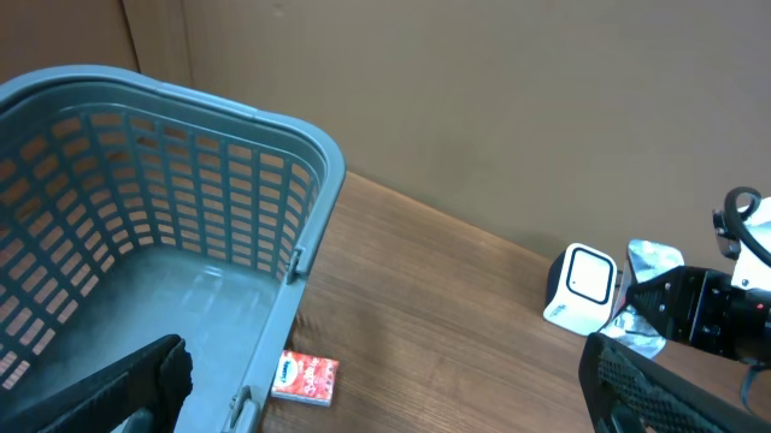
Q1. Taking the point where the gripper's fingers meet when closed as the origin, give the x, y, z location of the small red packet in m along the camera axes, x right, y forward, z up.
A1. (-0.098, 0.374, -0.166)

